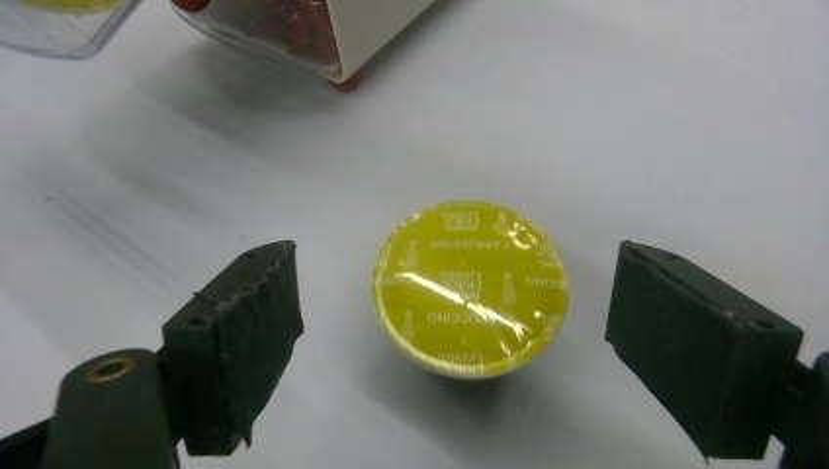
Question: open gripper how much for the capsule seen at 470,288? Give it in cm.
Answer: Maybe 6 cm.

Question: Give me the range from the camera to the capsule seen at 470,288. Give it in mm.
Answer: The capsule seen at 470,288 sits about 124 mm away.

